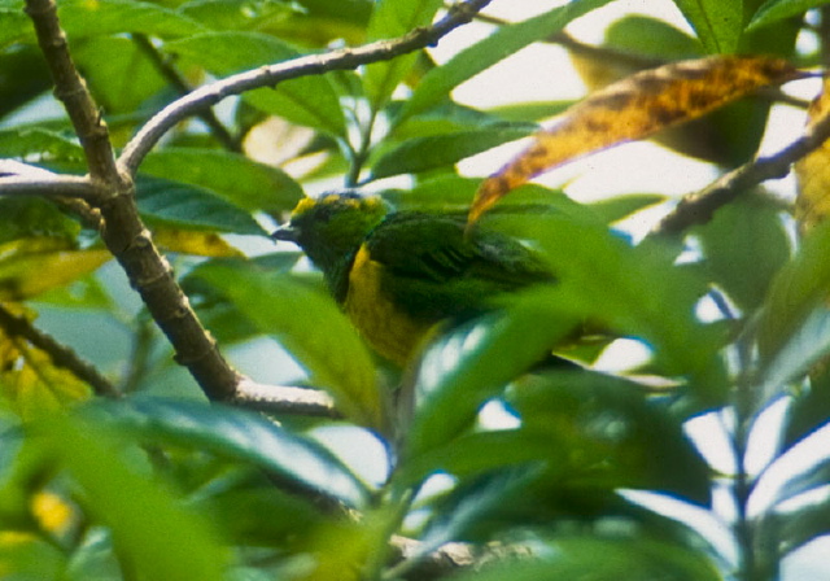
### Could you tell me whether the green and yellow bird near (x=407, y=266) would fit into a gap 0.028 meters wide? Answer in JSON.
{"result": false}

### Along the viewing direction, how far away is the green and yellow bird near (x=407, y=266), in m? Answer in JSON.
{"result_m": 0.516}

